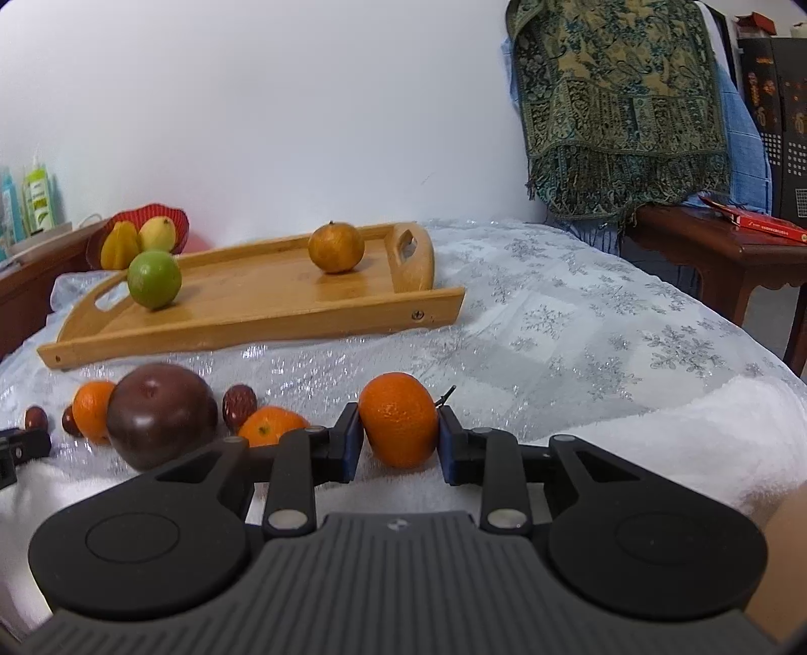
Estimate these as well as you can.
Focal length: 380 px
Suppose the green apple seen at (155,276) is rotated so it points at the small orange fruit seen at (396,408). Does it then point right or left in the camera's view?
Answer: right
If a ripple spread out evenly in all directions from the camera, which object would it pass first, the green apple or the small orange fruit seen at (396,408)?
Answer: the small orange fruit
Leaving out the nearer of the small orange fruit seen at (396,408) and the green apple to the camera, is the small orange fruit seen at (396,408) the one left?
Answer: no
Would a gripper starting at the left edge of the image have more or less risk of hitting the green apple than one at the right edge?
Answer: more
